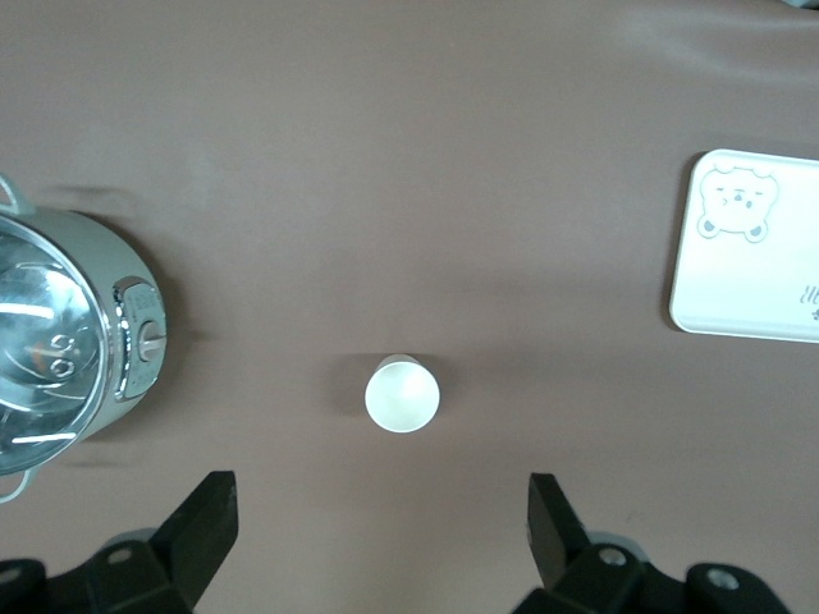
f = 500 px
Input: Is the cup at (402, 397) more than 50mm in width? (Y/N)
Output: Y.
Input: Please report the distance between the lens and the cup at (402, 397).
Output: The depth is 51.6cm.
